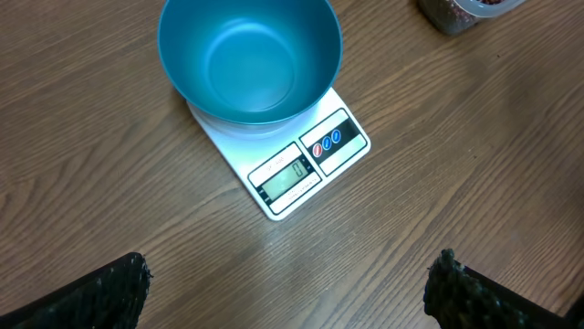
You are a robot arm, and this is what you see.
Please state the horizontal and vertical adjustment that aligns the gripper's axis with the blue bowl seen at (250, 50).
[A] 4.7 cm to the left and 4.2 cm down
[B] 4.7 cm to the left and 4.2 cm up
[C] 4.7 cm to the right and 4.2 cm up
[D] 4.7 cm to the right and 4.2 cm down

[B] 4.7 cm to the left and 4.2 cm up

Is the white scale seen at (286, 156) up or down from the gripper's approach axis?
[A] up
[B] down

[B] down

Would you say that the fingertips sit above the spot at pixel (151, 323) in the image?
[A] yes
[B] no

[A] yes

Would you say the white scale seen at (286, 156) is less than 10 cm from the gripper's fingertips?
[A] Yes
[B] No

[B] No

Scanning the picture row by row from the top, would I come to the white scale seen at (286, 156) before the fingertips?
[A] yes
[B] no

[A] yes

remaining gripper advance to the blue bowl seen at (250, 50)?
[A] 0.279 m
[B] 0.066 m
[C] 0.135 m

[A] 0.279 m

